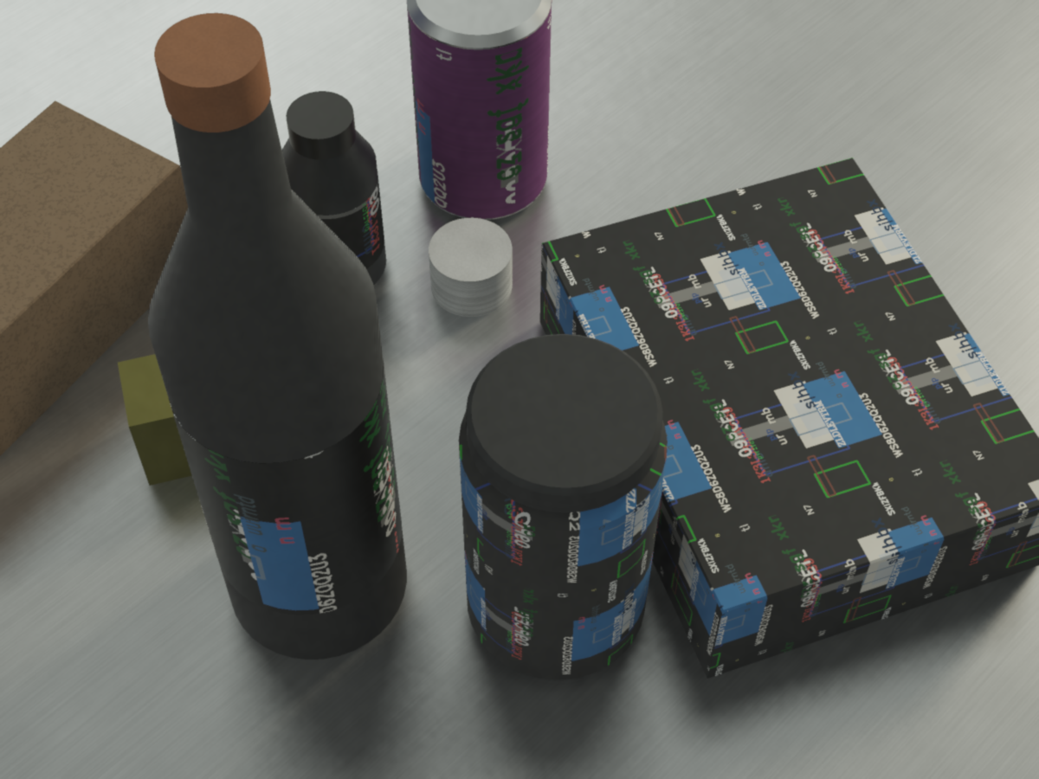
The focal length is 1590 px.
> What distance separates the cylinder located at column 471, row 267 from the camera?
From the lens, the cylinder located at column 471, row 267 is about 29.6 inches away.
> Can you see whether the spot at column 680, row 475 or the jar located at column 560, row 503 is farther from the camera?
Out of the spot at column 680, row 475 and the jar located at column 560, row 503, the one further from the camera is the spot at column 680, row 475.
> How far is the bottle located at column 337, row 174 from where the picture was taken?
In camera coordinates, the bottle located at column 337, row 174 has a depth of 28.1 inches.
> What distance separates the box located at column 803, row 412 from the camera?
Relative to the camera, the box located at column 803, row 412 sits at a depth of 26.1 inches.
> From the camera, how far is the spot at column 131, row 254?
Along the camera's viewing axis, the spot at column 131, row 254 is 29.0 inches out.
